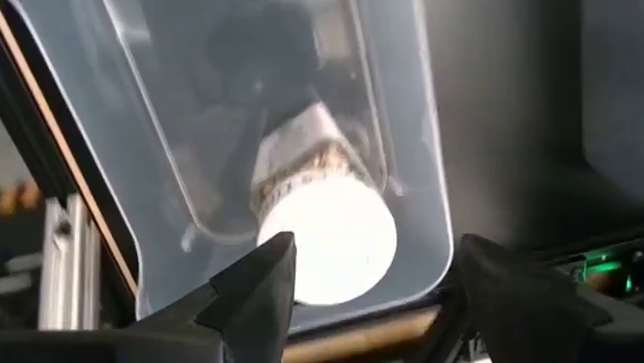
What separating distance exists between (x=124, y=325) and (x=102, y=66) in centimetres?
15.7

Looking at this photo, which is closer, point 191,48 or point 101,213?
point 191,48

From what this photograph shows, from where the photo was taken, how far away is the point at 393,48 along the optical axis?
0.734 feet

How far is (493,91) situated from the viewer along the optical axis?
0.779ft

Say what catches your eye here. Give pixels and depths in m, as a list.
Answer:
- white-lidded jar [320, 224]: 0.145 m

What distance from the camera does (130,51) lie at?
0.215 metres

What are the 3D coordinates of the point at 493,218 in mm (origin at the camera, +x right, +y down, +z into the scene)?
(120, 26, 270)

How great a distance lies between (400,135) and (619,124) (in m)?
0.145

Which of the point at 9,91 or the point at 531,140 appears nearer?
the point at 9,91

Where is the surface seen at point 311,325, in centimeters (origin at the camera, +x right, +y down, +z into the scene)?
(-0.7, 10.4, 28.4)

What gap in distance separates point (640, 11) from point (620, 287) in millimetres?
180

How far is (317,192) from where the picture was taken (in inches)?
5.66

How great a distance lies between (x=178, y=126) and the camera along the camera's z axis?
232 millimetres

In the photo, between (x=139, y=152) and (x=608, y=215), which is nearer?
(x=139, y=152)

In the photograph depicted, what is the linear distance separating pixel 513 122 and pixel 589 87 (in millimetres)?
52

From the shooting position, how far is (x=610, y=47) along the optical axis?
23.0 centimetres

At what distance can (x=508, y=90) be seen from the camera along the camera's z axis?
23.8 centimetres

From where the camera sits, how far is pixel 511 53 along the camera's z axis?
229 mm
